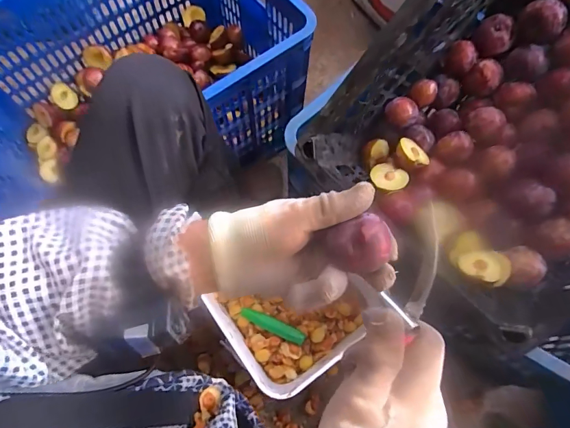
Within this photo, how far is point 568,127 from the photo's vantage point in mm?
536

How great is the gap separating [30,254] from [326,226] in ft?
0.738

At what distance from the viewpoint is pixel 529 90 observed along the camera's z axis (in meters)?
0.555

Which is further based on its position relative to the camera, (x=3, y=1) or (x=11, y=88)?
(x=11, y=88)

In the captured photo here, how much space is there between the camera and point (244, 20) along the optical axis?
2.658 ft

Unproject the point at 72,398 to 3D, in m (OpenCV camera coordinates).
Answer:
(-0.186, 0.161, 0.338)

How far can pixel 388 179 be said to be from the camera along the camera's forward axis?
0.557 meters

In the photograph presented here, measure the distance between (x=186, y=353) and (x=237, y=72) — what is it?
1.335 ft

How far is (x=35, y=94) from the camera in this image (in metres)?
0.779

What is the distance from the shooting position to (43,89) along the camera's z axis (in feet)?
2.564

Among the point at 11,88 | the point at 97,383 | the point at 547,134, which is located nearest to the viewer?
the point at 97,383

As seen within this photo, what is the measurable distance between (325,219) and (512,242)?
1.188ft

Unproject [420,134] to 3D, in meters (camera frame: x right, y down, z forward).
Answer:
(0.207, -0.121, 0.590)

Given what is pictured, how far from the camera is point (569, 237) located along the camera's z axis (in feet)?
1.558

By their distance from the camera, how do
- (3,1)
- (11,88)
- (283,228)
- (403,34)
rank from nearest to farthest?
(283,228)
(403,34)
(3,1)
(11,88)

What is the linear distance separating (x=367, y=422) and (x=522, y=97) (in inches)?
20.98

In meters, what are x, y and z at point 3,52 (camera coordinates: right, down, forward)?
(-0.498, -0.285, 0.680)

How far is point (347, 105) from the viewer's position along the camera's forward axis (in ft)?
1.584

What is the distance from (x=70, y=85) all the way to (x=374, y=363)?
2.740 ft

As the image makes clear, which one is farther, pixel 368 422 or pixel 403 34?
pixel 403 34

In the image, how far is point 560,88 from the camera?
0.538 meters

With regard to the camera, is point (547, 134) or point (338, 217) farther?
point (547, 134)

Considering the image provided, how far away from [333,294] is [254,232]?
0.240ft
